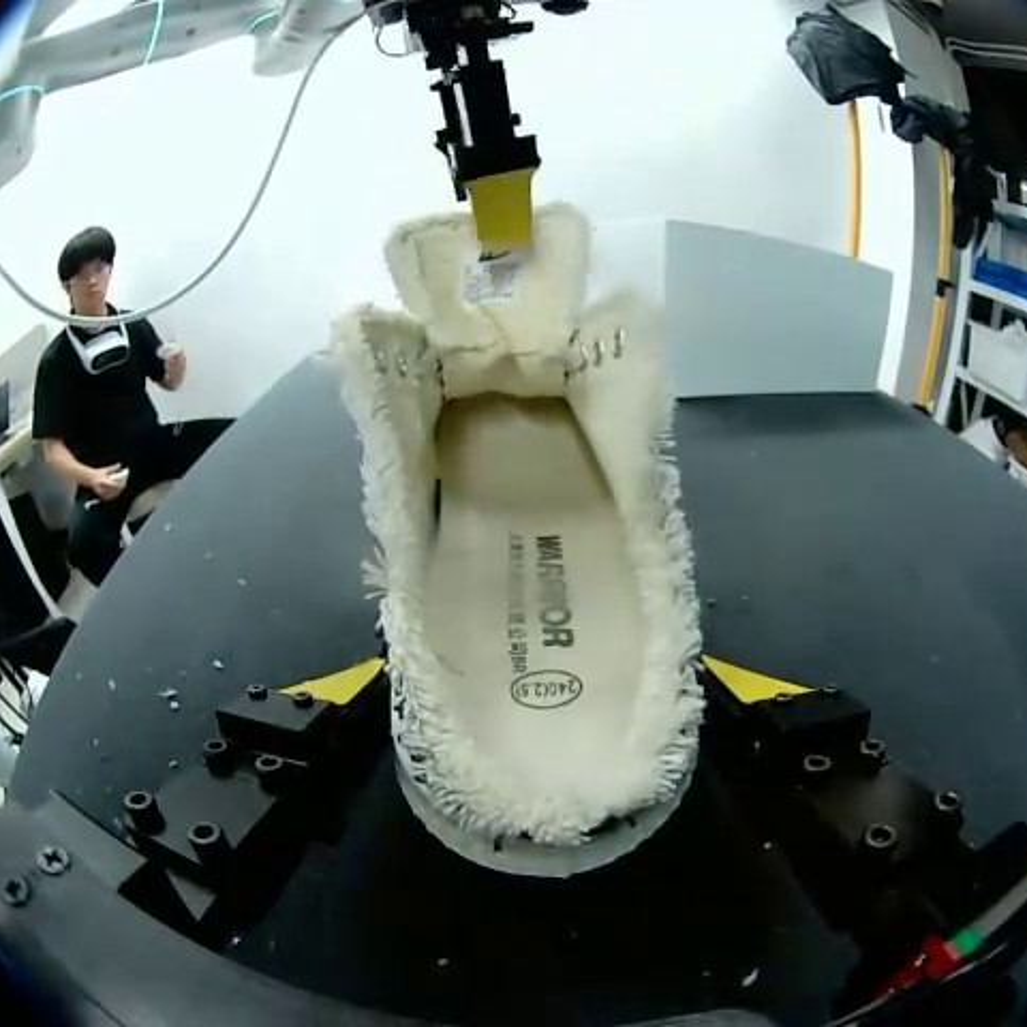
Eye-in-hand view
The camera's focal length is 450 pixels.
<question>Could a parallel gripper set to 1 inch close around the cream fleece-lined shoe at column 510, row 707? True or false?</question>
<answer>false</answer>
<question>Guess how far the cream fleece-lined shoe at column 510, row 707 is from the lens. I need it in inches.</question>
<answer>4.1 inches</answer>
